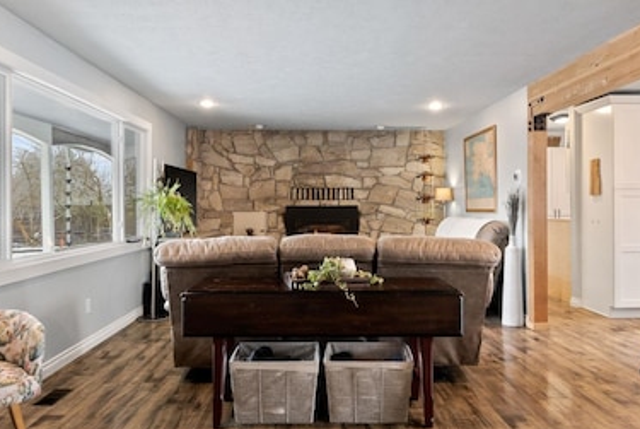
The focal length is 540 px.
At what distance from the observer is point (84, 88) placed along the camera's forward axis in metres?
4.28

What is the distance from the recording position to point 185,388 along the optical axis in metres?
3.39

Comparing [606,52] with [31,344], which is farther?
[606,52]

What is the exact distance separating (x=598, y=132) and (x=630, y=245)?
123cm

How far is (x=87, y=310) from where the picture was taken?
4372 millimetres

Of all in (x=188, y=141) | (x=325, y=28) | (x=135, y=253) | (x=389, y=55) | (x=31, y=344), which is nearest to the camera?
(x=31, y=344)

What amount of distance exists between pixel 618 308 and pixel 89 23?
5.28m

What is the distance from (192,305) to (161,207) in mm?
3095

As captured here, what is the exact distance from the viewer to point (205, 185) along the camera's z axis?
781 cm

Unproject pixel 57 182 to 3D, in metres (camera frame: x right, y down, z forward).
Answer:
(-2.06, -0.26, 4.28)

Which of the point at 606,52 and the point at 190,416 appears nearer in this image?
the point at 190,416

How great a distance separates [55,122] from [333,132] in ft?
14.2

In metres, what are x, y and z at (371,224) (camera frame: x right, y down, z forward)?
(0.75, 0.15, 7.92)

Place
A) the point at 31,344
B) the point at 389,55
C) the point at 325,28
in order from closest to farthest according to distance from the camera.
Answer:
1. the point at 31,344
2. the point at 325,28
3. the point at 389,55

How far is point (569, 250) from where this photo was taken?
6.44m

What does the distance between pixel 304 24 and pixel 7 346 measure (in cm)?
241

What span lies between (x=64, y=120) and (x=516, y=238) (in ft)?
14.1

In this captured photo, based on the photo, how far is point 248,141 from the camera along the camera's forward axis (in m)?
7.86

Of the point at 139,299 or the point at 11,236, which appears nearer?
the point at 11,236

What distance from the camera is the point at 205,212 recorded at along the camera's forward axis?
778 cm

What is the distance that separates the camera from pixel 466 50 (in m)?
4.02

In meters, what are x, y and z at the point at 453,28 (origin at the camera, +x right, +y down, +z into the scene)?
(0.87, -1.21, 3.51)

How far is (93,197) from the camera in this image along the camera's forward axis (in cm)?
486
